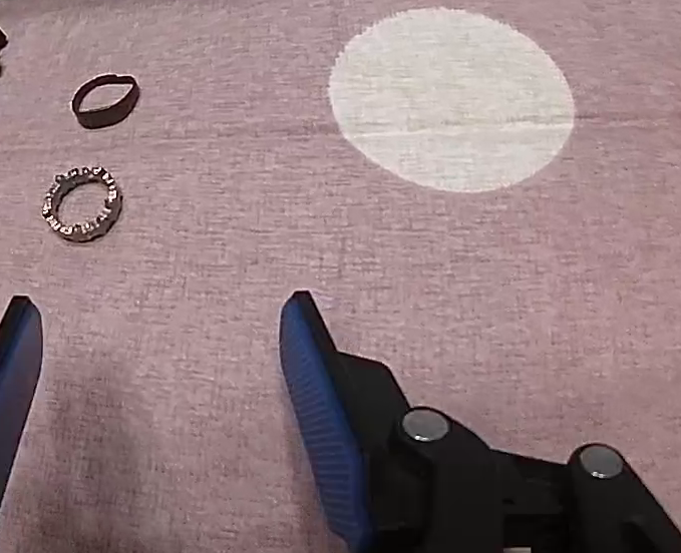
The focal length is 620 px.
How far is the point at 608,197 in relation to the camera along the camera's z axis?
156 mm

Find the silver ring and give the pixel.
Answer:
(85, 205)

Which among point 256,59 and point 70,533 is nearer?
point 70,533

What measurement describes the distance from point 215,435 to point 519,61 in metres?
0.135

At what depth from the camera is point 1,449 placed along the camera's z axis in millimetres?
84

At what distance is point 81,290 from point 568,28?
0.549ft

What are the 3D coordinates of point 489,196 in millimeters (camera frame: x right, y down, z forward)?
(39, -19, 158)

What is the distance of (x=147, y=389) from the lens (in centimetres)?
14.0

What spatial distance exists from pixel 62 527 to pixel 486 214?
0.127 meters

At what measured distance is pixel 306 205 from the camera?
0.159 meters

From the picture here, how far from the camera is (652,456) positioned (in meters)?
0.129

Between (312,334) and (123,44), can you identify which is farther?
(123,44)

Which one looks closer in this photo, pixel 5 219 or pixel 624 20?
pixel 5 219

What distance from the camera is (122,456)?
0.133 metres

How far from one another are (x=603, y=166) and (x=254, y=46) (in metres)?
0.112

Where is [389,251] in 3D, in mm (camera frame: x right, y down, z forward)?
(12, -6, 153)

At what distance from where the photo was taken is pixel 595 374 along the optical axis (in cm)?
13.8

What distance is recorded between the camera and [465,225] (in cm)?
15.5
